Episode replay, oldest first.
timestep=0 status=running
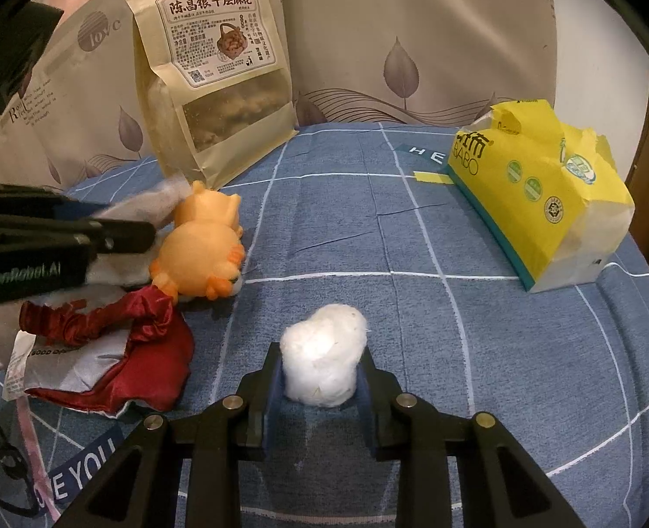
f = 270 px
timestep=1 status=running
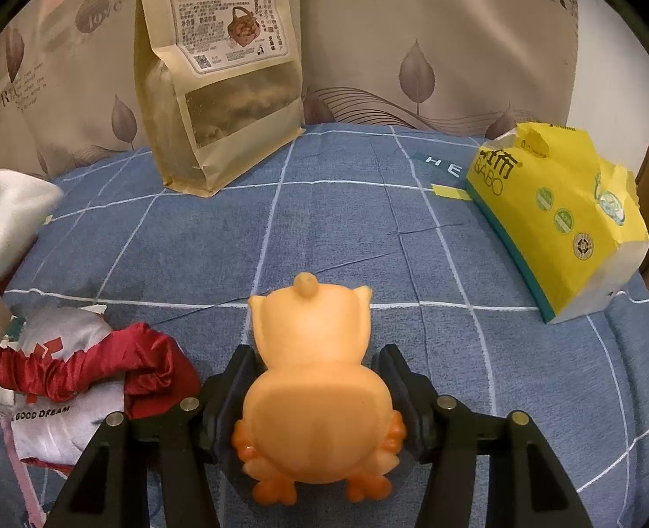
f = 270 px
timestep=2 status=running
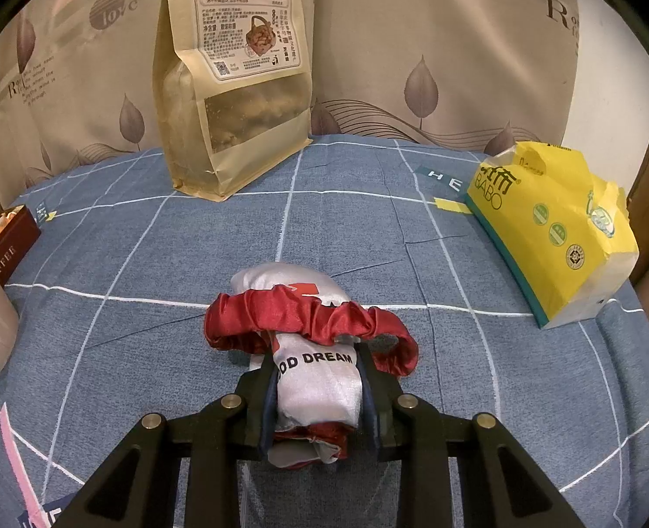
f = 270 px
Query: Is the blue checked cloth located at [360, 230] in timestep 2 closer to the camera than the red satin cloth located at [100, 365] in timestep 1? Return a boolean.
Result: False
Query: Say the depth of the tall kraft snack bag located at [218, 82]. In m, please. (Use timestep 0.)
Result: 0.197 meters.
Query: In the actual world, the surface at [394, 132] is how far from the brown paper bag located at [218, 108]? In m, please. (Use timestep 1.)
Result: 0.217 meters.
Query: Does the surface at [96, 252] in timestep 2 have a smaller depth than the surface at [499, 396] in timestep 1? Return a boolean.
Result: False
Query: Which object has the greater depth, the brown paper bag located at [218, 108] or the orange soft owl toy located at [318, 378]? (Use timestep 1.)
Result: The brown paper bag.
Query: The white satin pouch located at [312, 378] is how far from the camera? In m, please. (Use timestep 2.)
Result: 0.084 meters.
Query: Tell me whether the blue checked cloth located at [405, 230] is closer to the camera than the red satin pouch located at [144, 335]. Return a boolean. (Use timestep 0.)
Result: False
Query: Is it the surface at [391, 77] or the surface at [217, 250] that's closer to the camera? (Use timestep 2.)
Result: The surface at [217, 250].
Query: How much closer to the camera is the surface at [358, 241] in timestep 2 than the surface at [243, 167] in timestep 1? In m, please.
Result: 0.048 meters.
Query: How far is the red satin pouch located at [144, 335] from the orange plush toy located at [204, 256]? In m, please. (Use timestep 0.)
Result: 0.051 meters.
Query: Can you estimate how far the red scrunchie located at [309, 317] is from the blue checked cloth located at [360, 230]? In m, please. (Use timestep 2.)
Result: 0.114 meters.
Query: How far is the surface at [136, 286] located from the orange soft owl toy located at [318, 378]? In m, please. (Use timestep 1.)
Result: 0.145 meters.
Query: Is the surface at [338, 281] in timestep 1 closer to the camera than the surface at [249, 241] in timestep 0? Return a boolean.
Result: True
